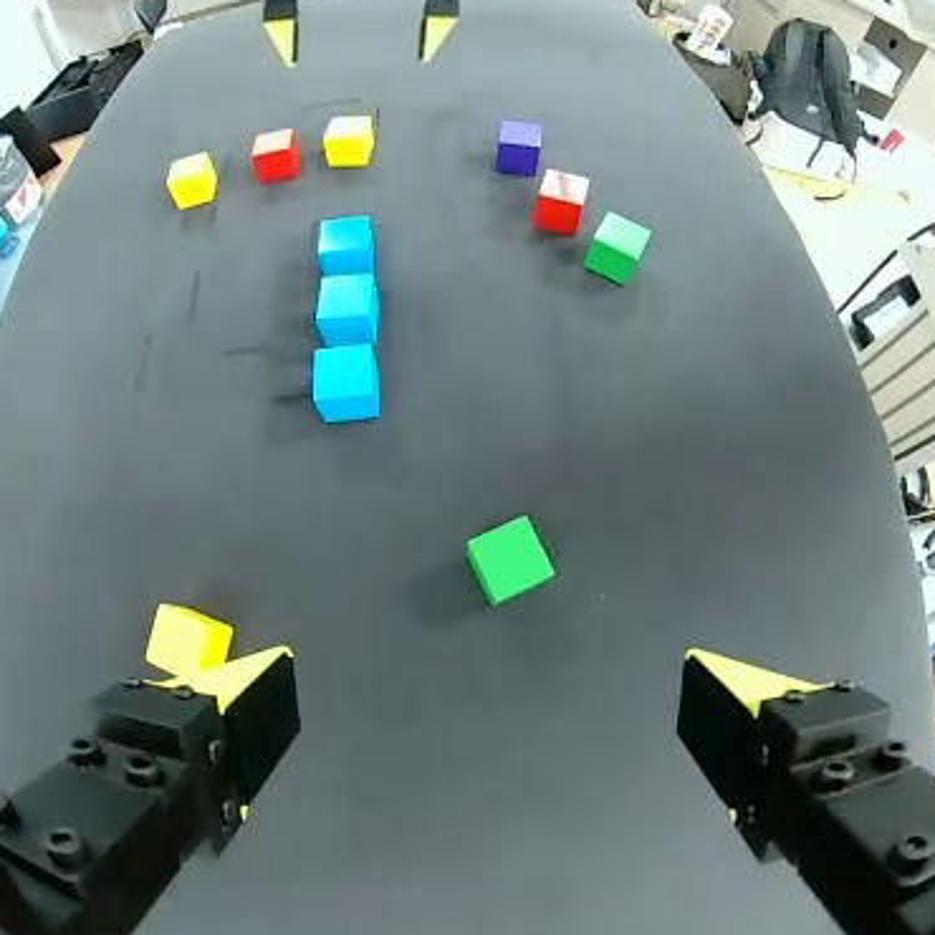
Looking at this photo, what's the depth of the small green cube near (x=509, y=559)? Answer in a sentence.
In this image, the depth of the small green cube near (x=509, y=559) is roughly 23.1 centimeters.
Checking: how far is the straddled blue cube near (x=347, y=370) from my camera right now? Answer in a sentence.
The straddled blue cube near (x=347, y=370) appears at a camera distance of 25.9 centimeters.
How much is the distance from the straddled blue cube near (x=347, y=370) to the yellow cube near (x=190, y=180)? Answer in a sentence.
A string stretched from the straddled blue cube near (x=347, y=370) to the yellow cube near (x=190, y=180) would measure 23.2 centimeters.
